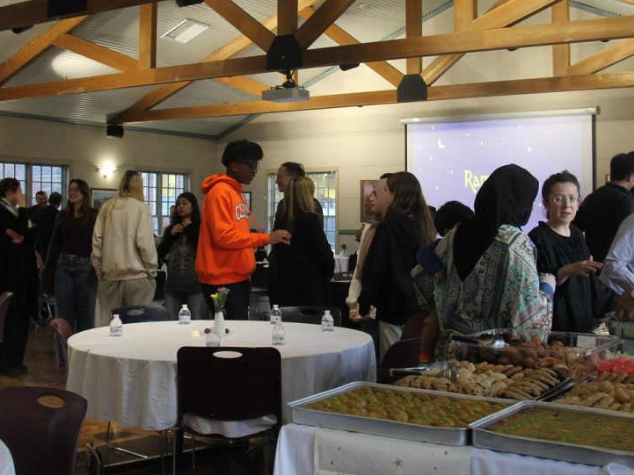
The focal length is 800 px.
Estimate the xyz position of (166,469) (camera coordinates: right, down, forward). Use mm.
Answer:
(-828, 1277, 4407)

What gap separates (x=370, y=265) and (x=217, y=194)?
3.37ft

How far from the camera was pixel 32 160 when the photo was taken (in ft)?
39.2

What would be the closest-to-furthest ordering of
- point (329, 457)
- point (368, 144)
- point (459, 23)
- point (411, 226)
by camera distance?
point (329, 457), point (411, 226), point (459, 23), point (368, 144)

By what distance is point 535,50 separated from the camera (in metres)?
11.9

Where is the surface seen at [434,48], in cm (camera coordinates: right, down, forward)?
(116, -187, 792)

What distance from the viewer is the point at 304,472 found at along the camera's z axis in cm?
209

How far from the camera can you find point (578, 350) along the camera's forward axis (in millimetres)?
2682

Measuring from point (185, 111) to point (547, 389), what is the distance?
10411 mm

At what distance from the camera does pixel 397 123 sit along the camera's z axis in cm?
1345

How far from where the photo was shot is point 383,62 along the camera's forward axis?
11.1 meters

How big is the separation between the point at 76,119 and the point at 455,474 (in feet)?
38.4

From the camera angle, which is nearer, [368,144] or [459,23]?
[459,23]

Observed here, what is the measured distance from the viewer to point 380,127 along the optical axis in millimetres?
13602

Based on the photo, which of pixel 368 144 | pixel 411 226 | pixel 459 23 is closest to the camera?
pixel 411 226

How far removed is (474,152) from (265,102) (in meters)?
3.25

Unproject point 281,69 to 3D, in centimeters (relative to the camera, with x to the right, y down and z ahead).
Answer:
(-38, -179, 849)

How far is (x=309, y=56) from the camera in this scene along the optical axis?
842cm

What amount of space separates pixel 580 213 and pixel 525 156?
6.55 m

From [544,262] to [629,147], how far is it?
8.39 metres

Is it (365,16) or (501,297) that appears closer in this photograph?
(501,297)

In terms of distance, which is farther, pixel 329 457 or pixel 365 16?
pixel 365 16

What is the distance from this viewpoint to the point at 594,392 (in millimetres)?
2254
